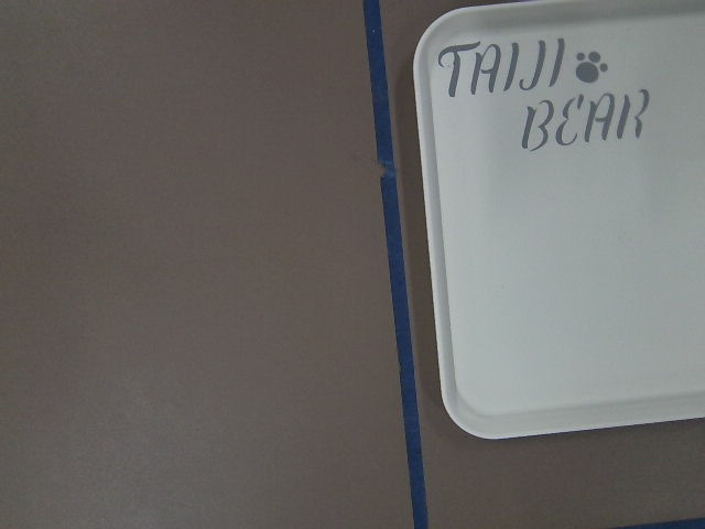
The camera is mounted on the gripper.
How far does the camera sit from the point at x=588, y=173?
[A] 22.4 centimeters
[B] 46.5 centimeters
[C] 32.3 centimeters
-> [C]
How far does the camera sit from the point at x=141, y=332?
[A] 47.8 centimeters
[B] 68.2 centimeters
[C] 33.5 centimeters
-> [C]
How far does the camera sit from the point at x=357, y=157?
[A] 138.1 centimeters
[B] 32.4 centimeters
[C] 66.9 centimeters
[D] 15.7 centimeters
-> [B]
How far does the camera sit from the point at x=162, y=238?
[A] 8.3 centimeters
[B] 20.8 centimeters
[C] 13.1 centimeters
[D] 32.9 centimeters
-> [D]
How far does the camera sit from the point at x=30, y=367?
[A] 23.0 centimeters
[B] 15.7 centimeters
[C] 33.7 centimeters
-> [C]
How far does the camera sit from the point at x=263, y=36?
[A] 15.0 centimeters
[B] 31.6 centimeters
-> [B]
